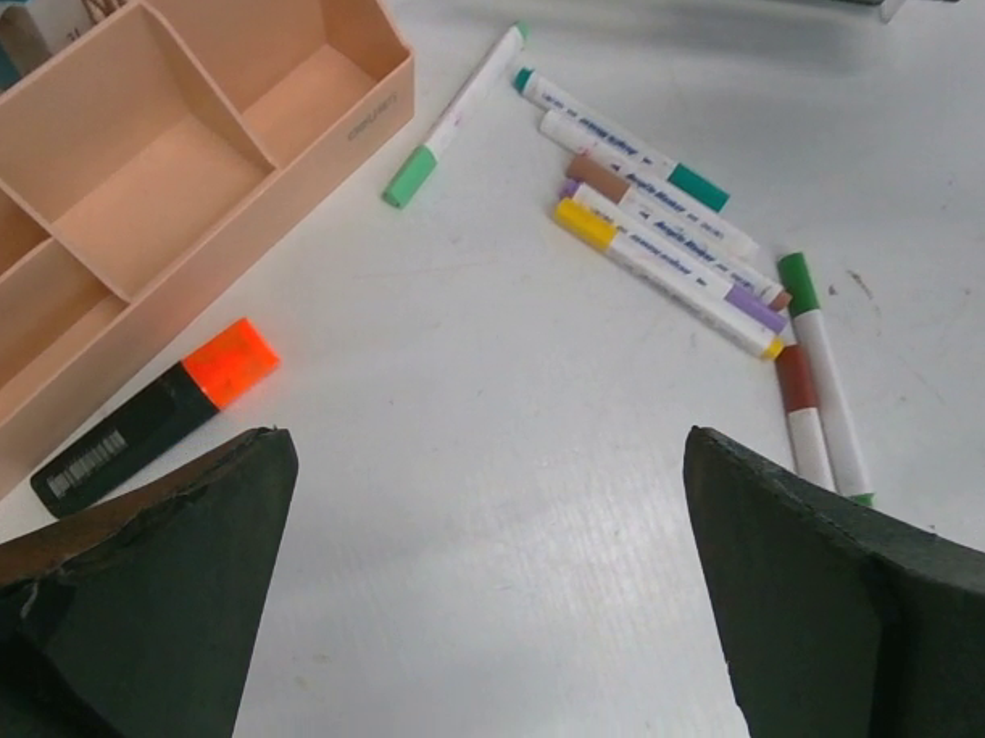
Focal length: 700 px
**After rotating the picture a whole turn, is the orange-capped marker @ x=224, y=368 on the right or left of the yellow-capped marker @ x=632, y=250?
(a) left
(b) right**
a

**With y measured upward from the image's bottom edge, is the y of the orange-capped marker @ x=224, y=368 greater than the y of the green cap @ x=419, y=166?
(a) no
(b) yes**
a

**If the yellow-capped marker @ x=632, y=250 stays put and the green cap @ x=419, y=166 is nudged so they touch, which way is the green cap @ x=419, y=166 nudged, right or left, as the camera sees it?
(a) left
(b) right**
b

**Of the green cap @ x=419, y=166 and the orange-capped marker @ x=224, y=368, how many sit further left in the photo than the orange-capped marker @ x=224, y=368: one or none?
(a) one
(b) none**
b

